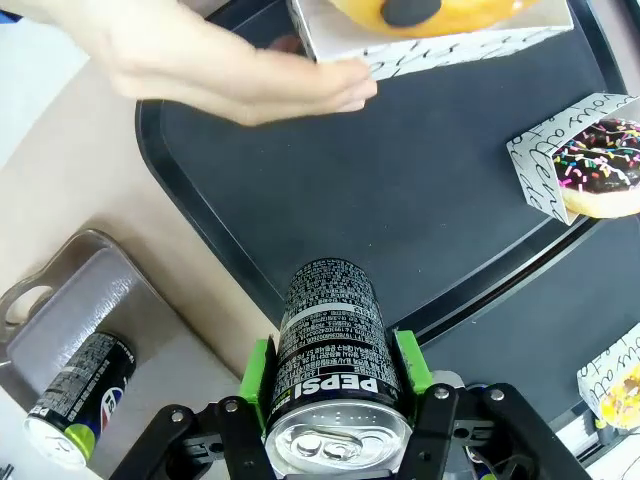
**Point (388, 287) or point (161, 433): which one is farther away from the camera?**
point (388, 287)

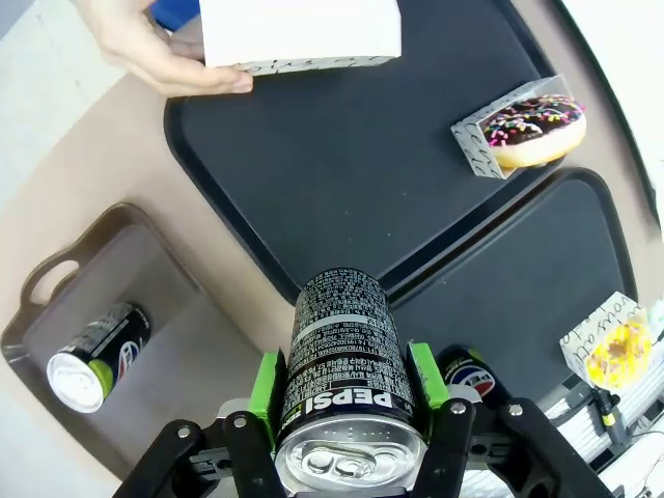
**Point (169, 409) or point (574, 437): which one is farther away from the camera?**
point (574, 437)

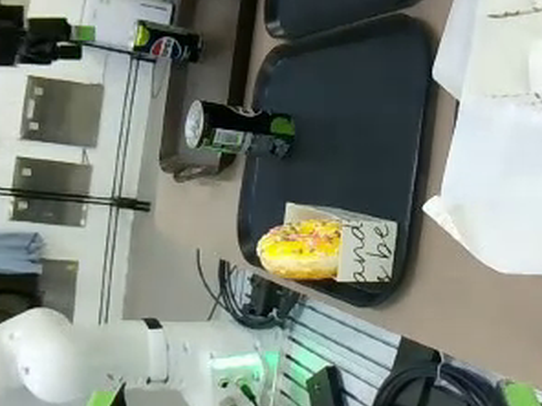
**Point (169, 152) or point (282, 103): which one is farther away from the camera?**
point (169, 152)

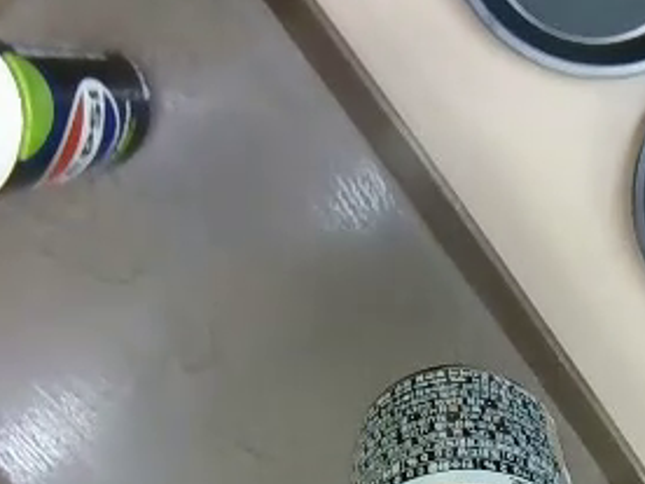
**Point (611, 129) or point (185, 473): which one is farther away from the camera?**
point (185, 473)

